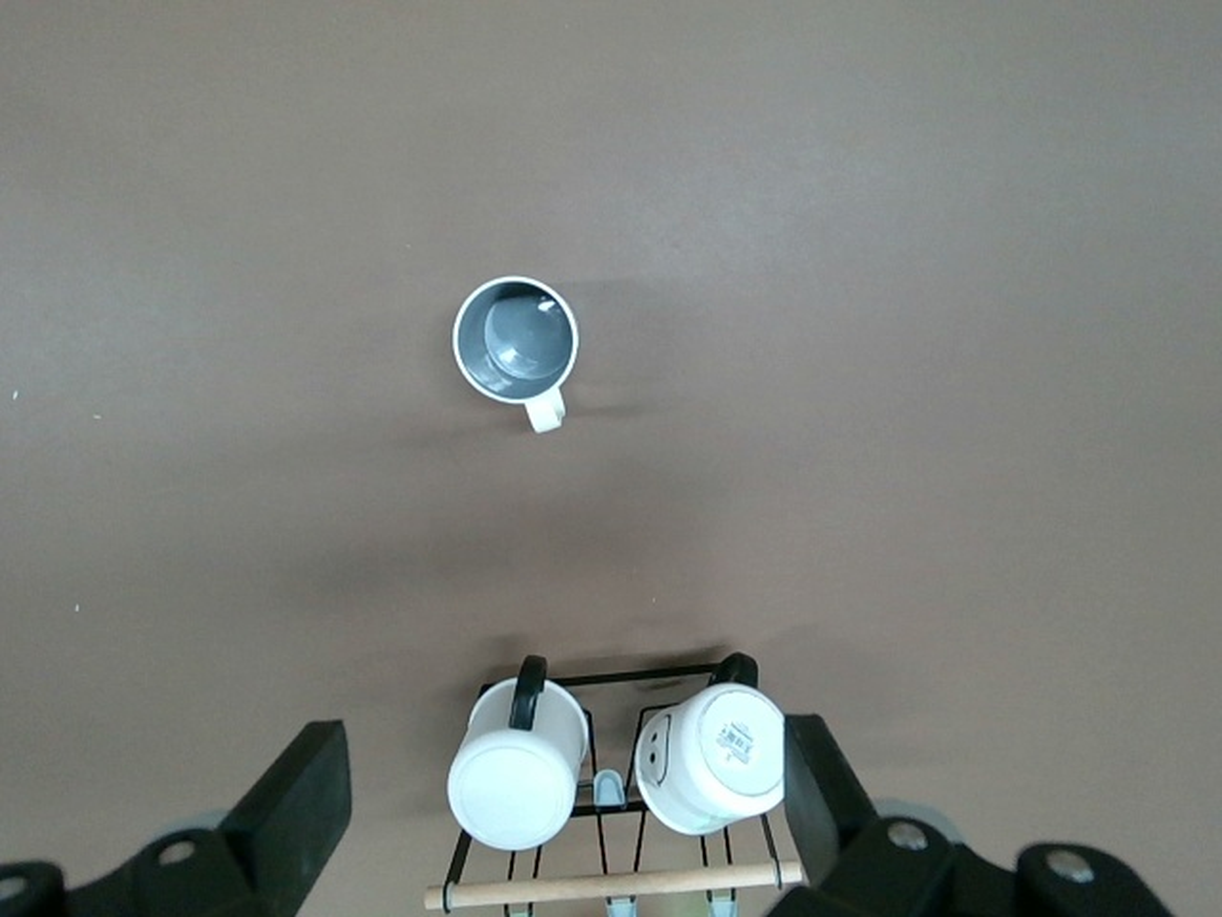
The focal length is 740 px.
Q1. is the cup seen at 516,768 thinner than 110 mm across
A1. yes

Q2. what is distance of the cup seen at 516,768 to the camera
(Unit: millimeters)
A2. 489 mm

